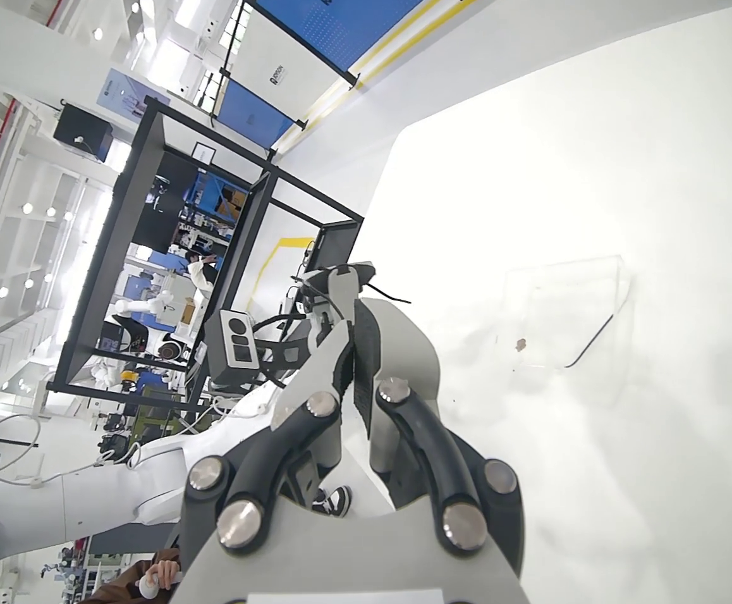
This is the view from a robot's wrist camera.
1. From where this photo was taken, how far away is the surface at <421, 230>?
~0.491m
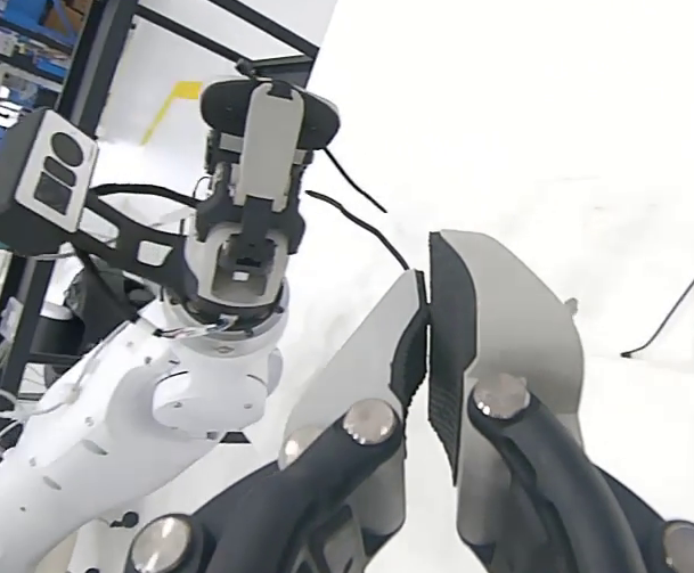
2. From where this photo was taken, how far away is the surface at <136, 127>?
~3.316m
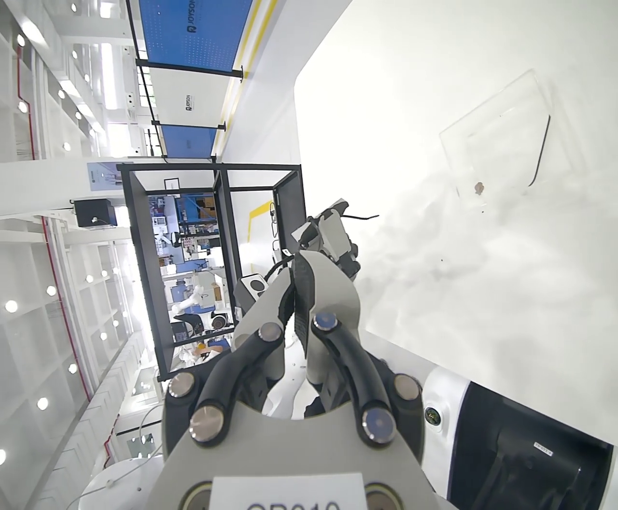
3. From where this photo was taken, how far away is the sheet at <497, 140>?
~0.225m
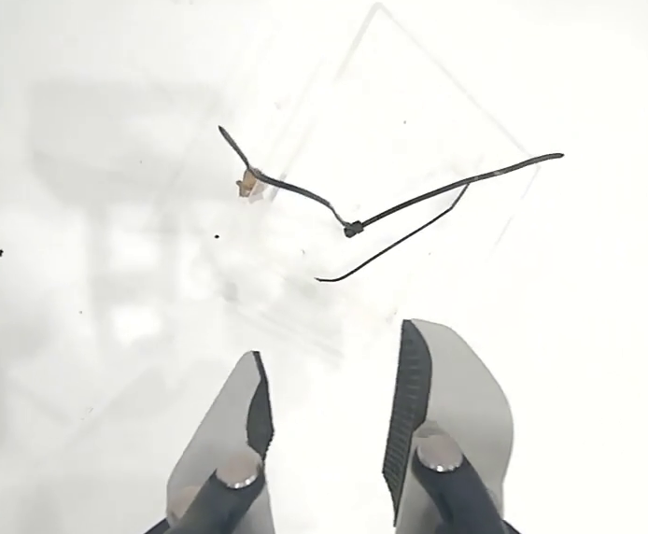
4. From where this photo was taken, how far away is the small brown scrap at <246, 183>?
~0.193m
